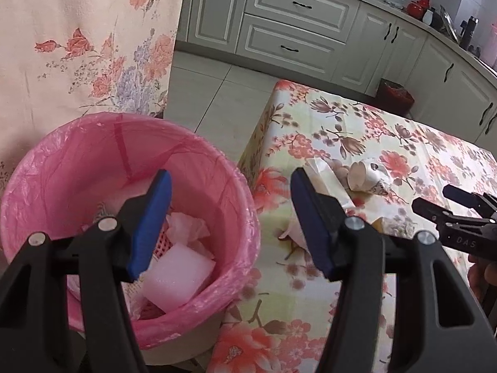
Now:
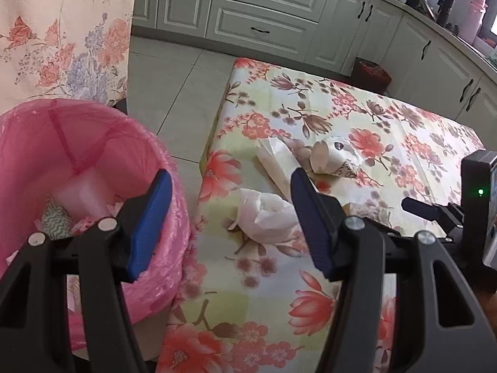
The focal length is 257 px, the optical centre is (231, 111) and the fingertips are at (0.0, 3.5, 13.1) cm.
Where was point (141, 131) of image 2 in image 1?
[211, 149]
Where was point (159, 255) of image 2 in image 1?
[239, 257]
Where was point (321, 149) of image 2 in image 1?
[358, 169]
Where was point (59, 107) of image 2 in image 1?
[125, 122]
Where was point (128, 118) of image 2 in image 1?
[198, 137]
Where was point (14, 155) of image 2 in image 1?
[72, 164]
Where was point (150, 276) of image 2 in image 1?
[232, 276]
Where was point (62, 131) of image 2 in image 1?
[123, 144]
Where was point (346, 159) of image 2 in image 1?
[380, 179]
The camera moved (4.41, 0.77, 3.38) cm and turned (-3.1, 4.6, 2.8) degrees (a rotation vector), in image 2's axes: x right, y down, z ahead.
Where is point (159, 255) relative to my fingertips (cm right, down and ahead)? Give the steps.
Same point in image 1: (239, 257)
Lens distortion: too large to triangulate
Depth by eye ≈ 14.3 cm
Right of the camera ≈ -4.6 cm
Down from the camera ≈ 9.3 cm
Offset = (right, down, depth) - fingertips = (-4.6, 9.3, 14.3) - (0.0, 3.5, 13.1) = (-4.6, 5.8, 1.2) cm
Between the fingers? no
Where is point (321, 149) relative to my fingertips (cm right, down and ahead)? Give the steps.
Same point in image 1: (358, 169)
Lens distortion: too large to triangulate
Depth by eye ≈ 32.0 cm
Right of the camera ≈ 11.8 cm
Down from the camera ≈ 5.0 cm
Offset = (right, down, depth) - fingertips = (11.8, 5.0, 32.0) - (0.0, 3.5, 13.1) = (11.8, 1.5, 18.9) cm
Between the fingers? no
